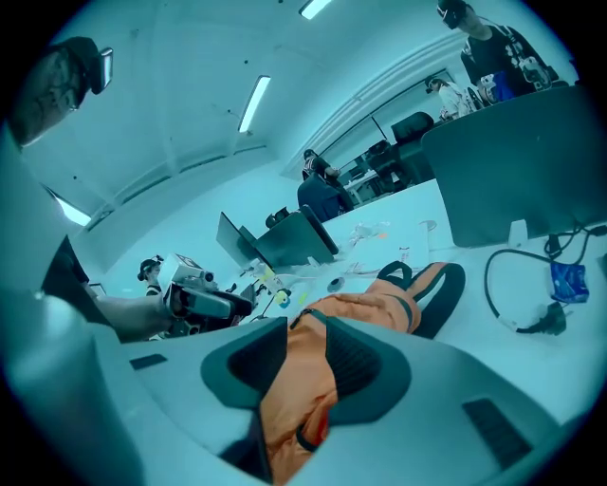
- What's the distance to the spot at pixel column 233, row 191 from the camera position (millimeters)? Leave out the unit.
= 2688
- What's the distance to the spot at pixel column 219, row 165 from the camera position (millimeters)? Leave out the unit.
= 2637
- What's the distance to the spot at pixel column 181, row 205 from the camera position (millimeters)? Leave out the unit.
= 2148
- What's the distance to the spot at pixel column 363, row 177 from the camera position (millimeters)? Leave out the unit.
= 2303
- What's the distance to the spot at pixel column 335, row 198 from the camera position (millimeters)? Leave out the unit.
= 1101
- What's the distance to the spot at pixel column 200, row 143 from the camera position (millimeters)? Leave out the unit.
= 2074
